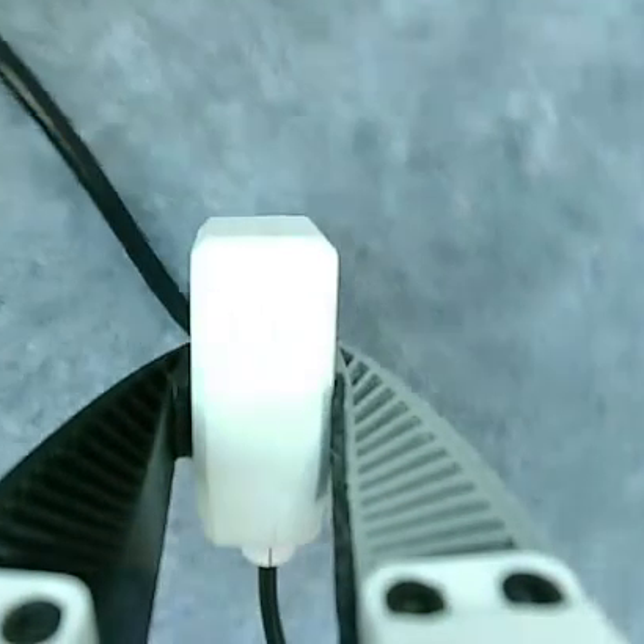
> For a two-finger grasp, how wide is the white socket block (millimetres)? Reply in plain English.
I'd estimate 21mm.
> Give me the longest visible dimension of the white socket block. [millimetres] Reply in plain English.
That's around 58mm.
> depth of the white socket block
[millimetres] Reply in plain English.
102mm, roughly.
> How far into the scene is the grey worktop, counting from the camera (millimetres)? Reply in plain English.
I'd estimate 123mm.
